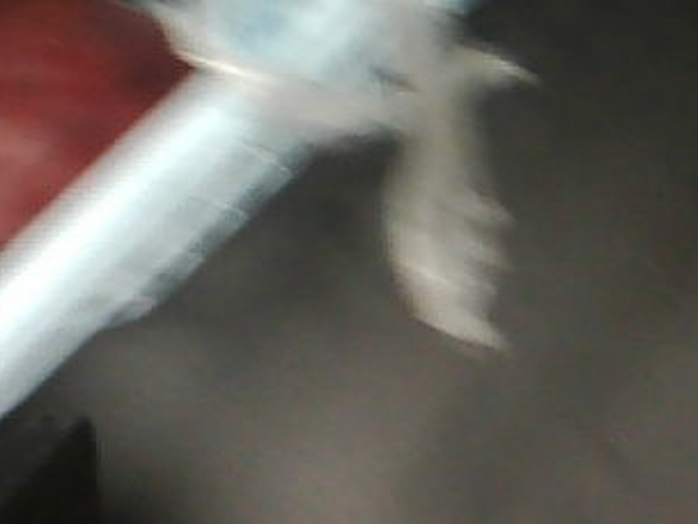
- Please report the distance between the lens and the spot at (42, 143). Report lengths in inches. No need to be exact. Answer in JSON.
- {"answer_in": 10}
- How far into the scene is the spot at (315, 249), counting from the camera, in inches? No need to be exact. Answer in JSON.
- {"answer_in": 13}
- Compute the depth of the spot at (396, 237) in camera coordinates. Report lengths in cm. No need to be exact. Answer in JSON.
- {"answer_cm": 33}
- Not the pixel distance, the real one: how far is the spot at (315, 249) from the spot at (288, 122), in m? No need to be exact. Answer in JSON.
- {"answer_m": 0.12}
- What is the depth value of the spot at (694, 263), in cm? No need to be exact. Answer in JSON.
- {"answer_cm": 32}
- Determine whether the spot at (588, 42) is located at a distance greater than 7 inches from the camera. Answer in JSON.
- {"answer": true}
